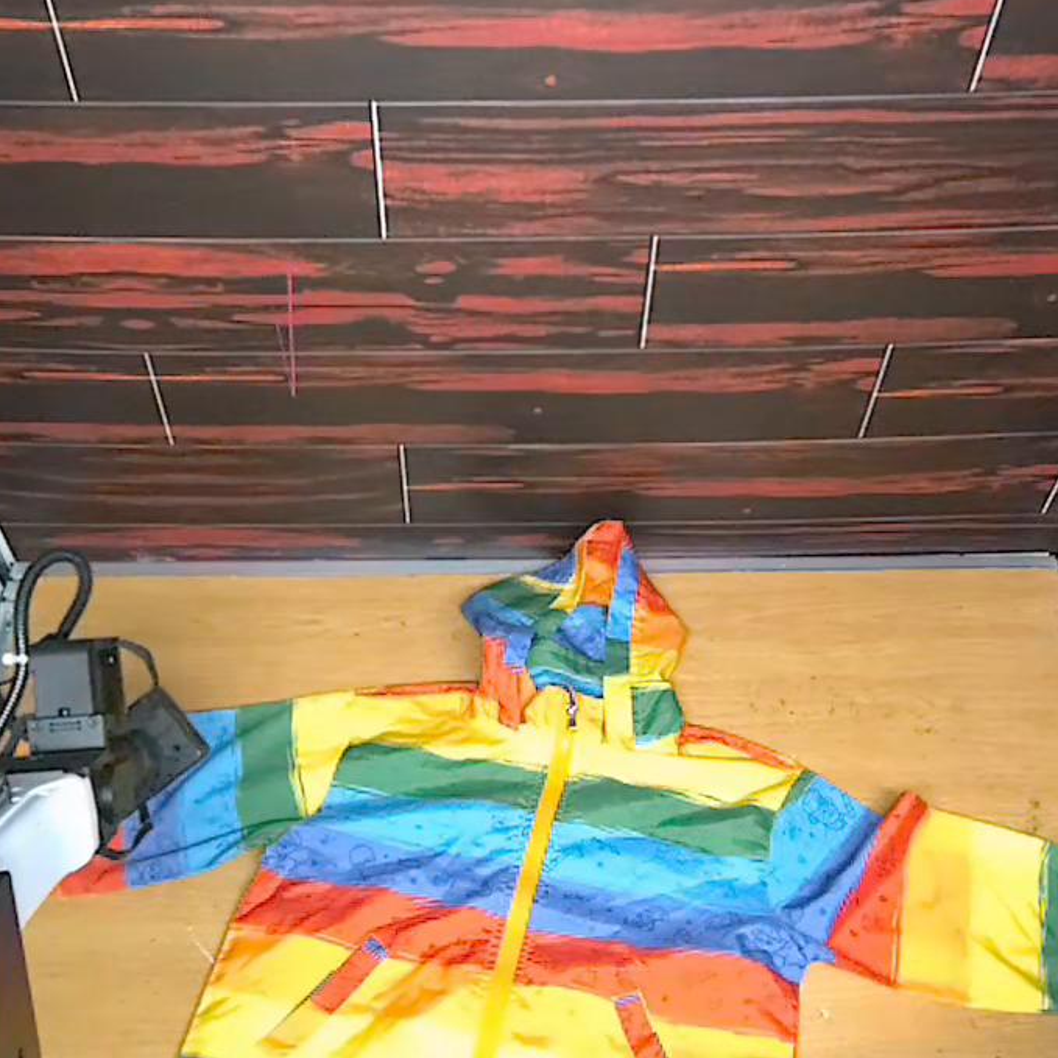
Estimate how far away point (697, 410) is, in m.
1.08
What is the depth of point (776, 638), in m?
1.16
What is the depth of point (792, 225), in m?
0.94
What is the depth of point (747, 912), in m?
0.97
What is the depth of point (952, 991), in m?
0.95
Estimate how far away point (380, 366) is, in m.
1.06
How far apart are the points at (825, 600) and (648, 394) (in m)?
0.30
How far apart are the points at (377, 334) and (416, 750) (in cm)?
37.5
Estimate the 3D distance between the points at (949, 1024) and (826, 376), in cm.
57.8
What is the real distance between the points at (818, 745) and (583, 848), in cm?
25.8
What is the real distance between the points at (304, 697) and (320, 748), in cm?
6.3
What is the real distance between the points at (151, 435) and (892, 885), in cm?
80.3
